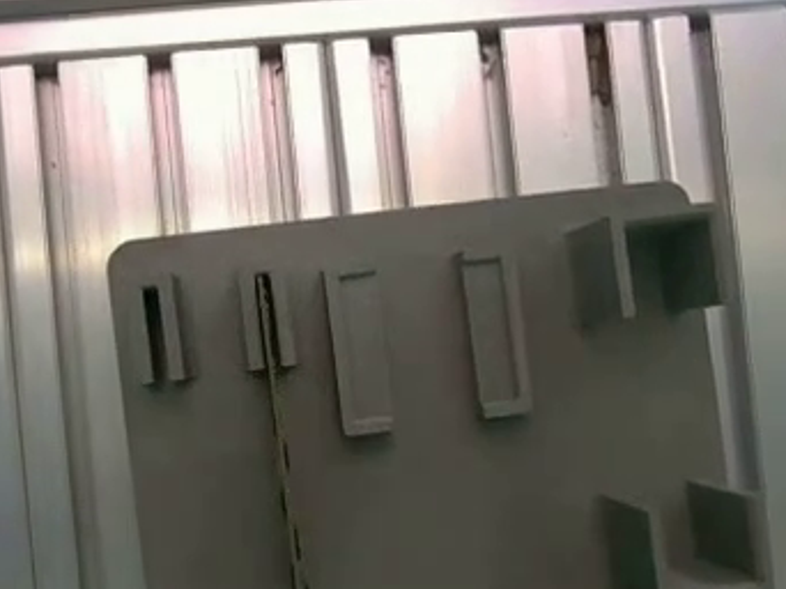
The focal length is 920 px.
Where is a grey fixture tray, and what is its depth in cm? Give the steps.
Location: (497, 378)
Endpoints: (141, 515), (717, 441)
Apparent size = sqrt((717 - 141)^2 + (515 - 441)^2) = 581 px
Actual size: about 20.3 cm
Distance from the camera = focal length * actual size / apparent size = 920 * 20.3 / 581 = 32.1 cm
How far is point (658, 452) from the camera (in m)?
0.320
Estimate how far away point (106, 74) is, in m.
0.322
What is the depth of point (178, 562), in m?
0.310
